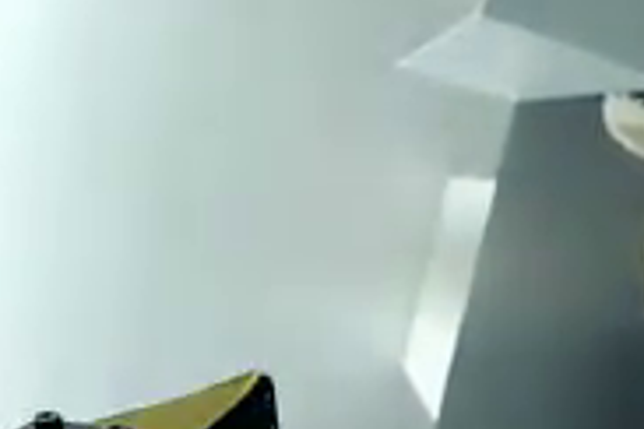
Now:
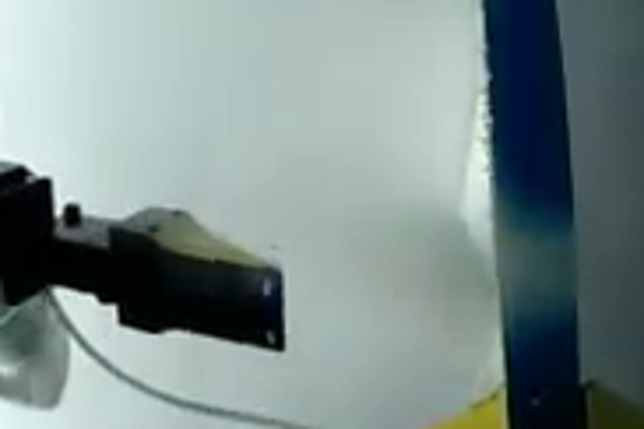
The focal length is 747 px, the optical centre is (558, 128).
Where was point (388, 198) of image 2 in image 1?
[336, 342]
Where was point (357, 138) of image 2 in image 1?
[311, 282]
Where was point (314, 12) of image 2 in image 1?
[282, 159]
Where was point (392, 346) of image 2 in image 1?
out of view
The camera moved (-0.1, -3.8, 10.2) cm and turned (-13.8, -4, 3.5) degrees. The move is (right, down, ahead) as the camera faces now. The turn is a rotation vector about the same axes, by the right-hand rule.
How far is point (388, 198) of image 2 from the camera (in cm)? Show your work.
In image 1: (336, 342)
Lens distortion: too large to triangulate
Estimated depth ≈ 153.4 cm
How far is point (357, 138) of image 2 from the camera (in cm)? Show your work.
In image 1: (311, 282)
Lens distortion: too large to triangulate
Estimated depth ≈ 149.1 cm
